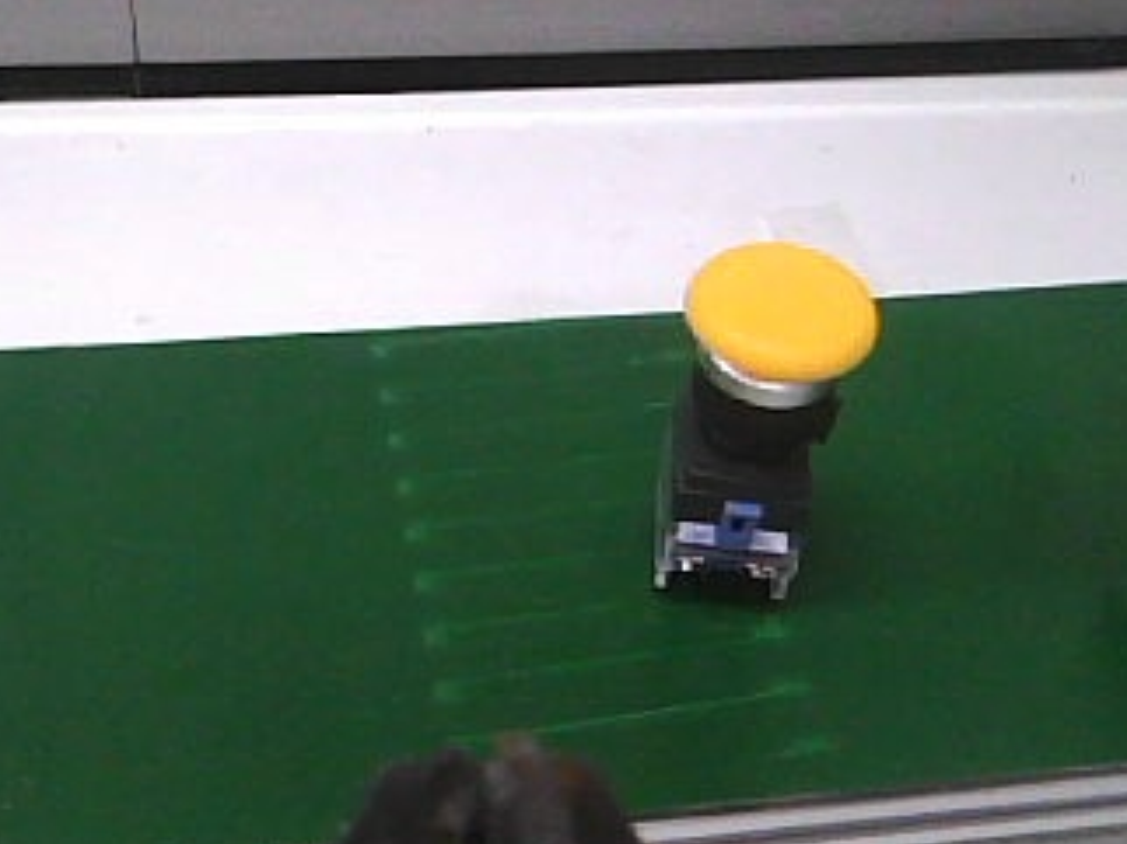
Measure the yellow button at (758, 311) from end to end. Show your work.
True size ≈ 3.7 cm
Edge pixels: (687, 311), (876, 311)
Apparent size = 876 − 687 = 189 px
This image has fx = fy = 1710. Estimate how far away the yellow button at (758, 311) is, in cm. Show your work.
Distance = focal length × true size / apparent size = 1710 × 3.7 / 189 = 33.5 cm
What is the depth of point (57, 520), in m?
0.38
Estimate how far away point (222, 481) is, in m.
0.39
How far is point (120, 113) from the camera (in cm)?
60.0
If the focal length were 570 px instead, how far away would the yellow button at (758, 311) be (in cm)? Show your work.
Distance = focal length × true size / apparent size = 570 × 3.7 / 189 = 11.2 cm
